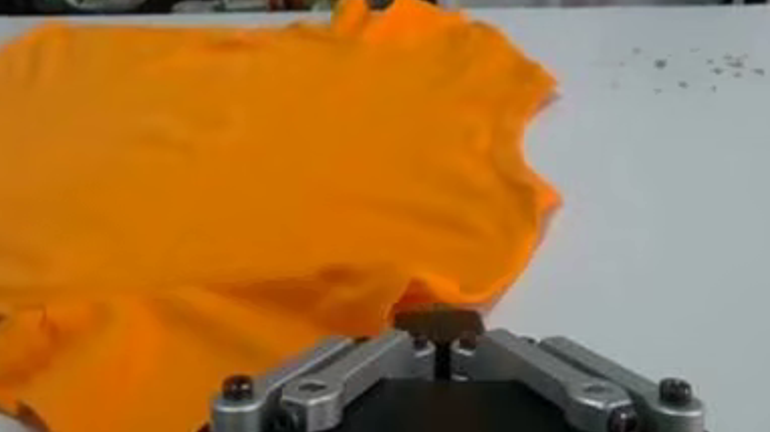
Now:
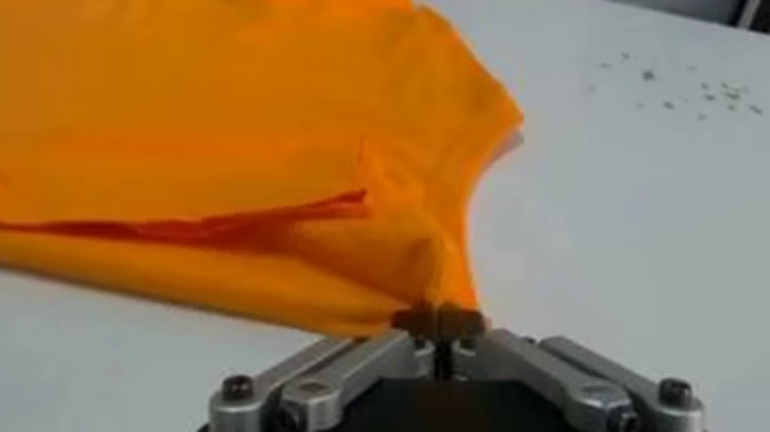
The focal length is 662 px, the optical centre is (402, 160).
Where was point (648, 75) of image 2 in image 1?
[657, 64]
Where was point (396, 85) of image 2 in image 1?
[453, 117]
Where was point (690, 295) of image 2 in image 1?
[732, 227]
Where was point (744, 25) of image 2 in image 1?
out of view
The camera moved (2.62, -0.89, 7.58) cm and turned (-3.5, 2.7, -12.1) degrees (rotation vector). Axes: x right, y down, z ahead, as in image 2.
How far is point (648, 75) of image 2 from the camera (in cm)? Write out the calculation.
In image 1: (657, 64)
Lens distortion: small
Corrected for the turn = (657, 64) rotated by (3.5, -2.7, 12.1) degrees = (642, 77)
Parallax in x = 642 − 648 = -6 px, too small to triangulate
Estimated depth ≈ 45.3 cm
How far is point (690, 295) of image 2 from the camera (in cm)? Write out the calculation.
In image 1: (732, 227)
Lens distortion: small
Corrected for the turn = (732, 227) rotated by (3.5, -2.7, 12.1) degrees = (676, 248)
Parallax in y = 248 − 295 = -47 px
Pixels from centre = 248 − 160 = 88 px
Depth = (focal length × move down − pixels from centre × move ahead) / parallax = (662 × (-0.89) − 88 × 7.58) / (-47) = (-589.18 − 667.04) / (-47) = -1256.22 / (-47) = 26.7 cm
